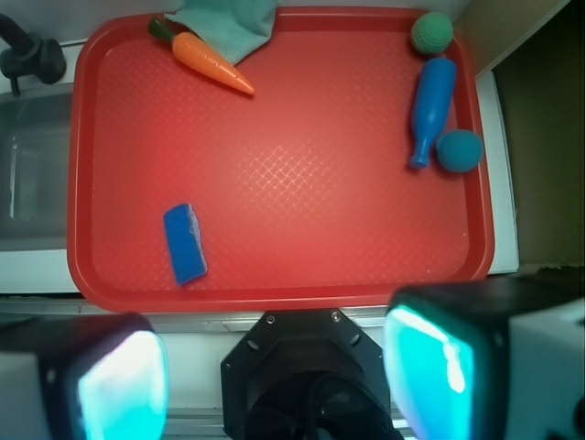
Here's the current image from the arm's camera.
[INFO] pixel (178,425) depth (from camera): 10.6in.
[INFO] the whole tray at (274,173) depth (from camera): 11.5in.
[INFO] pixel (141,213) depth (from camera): 11.2in.
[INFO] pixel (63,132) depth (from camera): 11.4in.
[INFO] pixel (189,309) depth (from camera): 10.6in.
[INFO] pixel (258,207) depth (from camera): 11.4in.
